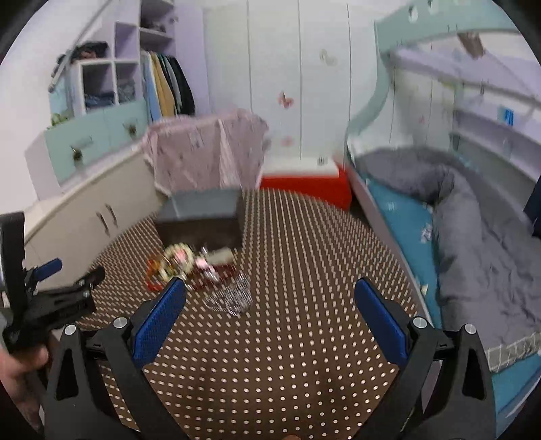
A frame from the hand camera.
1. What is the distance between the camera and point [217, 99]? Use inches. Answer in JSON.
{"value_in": 57.6}
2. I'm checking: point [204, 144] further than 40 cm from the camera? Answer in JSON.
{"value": true}
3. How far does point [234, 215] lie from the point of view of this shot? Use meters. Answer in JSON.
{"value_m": 0.300}
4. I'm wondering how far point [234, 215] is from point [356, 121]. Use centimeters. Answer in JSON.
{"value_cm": 157.7}
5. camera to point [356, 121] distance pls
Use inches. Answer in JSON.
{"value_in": 56.7}
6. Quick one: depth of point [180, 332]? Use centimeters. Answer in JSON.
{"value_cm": 21.1}
